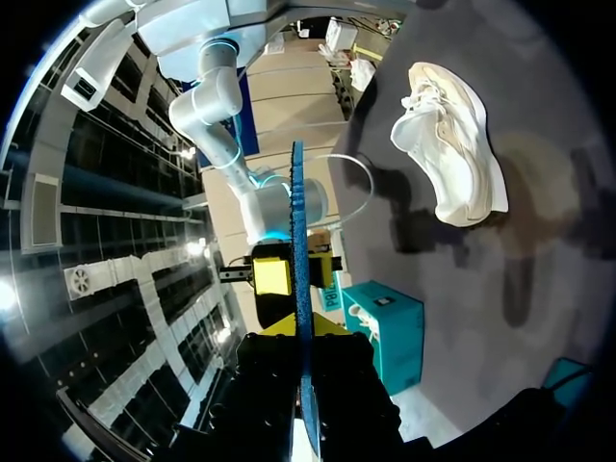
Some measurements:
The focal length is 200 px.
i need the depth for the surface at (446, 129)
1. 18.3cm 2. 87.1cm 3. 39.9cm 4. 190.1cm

1. 18.3cm

